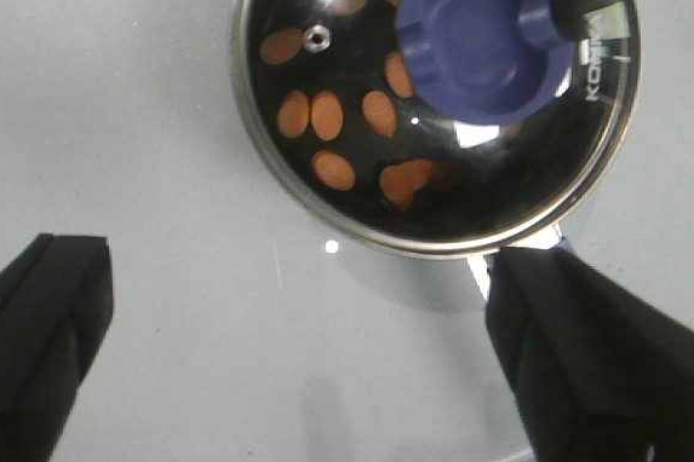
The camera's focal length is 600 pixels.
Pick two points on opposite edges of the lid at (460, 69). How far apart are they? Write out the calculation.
Physical size ≈ 16.4 cm
Endpoints: (234, 69), (637, 69)
Apparent size = 637 - 234 = 403 px
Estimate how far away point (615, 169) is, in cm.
34.3
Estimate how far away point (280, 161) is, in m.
0.237
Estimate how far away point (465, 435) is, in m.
0.340
